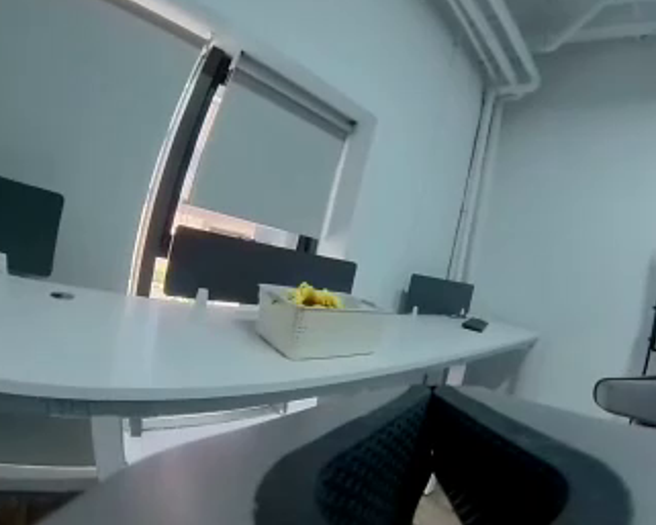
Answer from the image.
How far does the camera sit from the spot at (454, 146)? Tell me briefly.
Roughly 2.02 meters from the viewpoint.

For this image, determine the depth of the spot at (536, 39). Answer in a sentence.
It's roughly 1.80 meters from the lens.

I want the depth gap: how far behind the spot at (334, 391) is the spot at (399, 76)? Tell me briefly.
By about 0.81 meters.

